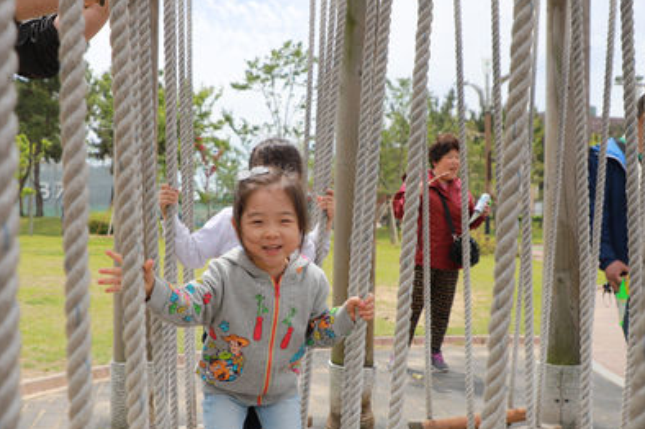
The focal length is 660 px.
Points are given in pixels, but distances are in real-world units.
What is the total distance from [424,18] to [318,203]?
56.8 inches

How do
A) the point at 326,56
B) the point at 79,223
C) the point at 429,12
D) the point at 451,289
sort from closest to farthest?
the point at 79,223
the point at 429,12
the point at 326,56
the point at 451,289

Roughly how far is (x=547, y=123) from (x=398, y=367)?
2.57 m

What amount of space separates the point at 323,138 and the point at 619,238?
58.9 inches

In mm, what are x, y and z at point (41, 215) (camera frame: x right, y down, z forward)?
(-16581, 35, 37848)

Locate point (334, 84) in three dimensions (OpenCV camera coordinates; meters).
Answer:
(0.04, -0.48, 2.47)

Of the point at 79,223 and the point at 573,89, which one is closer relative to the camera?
the point at 79,223

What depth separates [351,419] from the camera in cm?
152

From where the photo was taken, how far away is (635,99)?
1.79 meters

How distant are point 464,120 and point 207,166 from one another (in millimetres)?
25108

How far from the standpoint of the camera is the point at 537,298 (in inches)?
367

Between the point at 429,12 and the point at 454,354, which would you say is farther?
the point at 454,354

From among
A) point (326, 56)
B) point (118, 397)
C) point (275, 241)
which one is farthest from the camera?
point (118, 397)

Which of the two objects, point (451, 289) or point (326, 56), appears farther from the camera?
point (451, 289)

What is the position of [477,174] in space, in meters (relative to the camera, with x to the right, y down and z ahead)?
(7.20, -1.85, 31.87)

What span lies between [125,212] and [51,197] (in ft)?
155

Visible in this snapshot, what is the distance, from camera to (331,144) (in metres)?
2.55

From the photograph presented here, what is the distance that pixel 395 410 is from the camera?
1.21m

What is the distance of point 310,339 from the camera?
2.08 m

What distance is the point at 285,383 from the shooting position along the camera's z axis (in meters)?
1.99

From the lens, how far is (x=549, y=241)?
3.25 m

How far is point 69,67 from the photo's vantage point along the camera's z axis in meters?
0.65

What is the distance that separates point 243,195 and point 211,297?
33 cm
